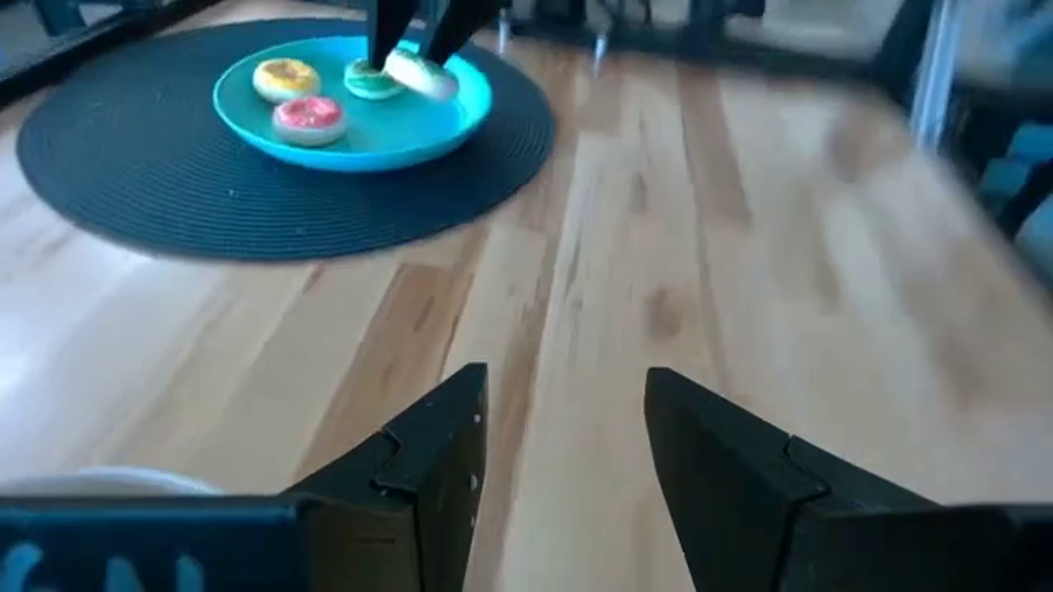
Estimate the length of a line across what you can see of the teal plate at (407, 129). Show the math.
Real size ≈ 20.4 cm
Edge pixels: (214, 104), (491, 104)
Size in pixels = 491 − 214 = 277 px
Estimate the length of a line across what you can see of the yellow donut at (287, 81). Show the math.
Real size ≈ 4.8 cm
Edge pixels: (254, 80), (318, 80)
Size in pixels = 318 − 254 = 64 px
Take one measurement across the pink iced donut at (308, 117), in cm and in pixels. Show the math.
Real size ≈ 4.9 cm
Edge pixels: (273, 120), (344, 120)
Size in pixels = 344 − 273 = 71 px
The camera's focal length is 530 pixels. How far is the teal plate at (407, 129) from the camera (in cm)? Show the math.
Distance from the camera = focal length × real size / size in pixels = 530 × 20.4 / 277 = 39.0 cm
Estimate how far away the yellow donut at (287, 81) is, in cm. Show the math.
Distance from the camera = focal length × real size / size in pixels = 530 × 4.8 / 64 = 39.8 cm
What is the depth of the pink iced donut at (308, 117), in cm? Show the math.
Distance from the camera = focal length × real size / size in pixels = 530 × 4.9 / 71 = 36.6 cm
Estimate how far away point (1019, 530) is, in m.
0.036
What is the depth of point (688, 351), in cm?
28.6
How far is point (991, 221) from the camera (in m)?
0.403
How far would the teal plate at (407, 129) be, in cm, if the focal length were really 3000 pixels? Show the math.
Distance from the camera = focal length × real size / size in pixels = 3000 × 20.4 / 277 = 220.9 cm
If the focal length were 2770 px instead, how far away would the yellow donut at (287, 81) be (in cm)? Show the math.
Distance from the camera = focal length × real size / size in pixels = 2770 × 4.8 / 64 = 207.8 cm
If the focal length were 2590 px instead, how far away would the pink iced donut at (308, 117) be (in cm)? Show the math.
Distance from the camera = focal length × real size / size in pixels = 2590 × 4.9 / 71 = 178.7 cm
